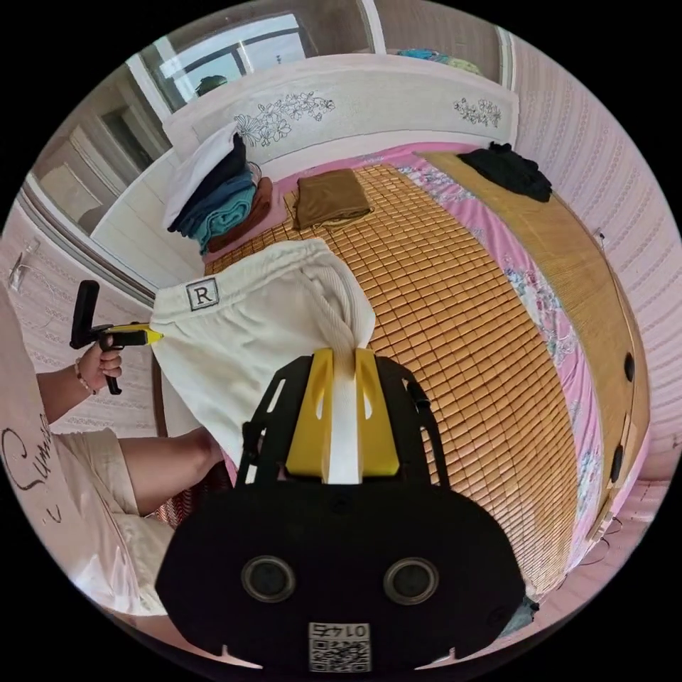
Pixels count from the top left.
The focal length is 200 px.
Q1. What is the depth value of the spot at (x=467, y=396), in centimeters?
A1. 37.6 cm.

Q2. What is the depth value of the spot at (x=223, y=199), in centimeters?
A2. 39.8 cm.

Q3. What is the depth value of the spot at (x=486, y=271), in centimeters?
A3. 44.2 cm.

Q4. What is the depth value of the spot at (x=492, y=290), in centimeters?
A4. 42.6 cm.

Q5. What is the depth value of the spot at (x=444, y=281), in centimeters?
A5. 45.0 cm.

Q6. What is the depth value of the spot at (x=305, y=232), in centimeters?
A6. 54.7 cm.

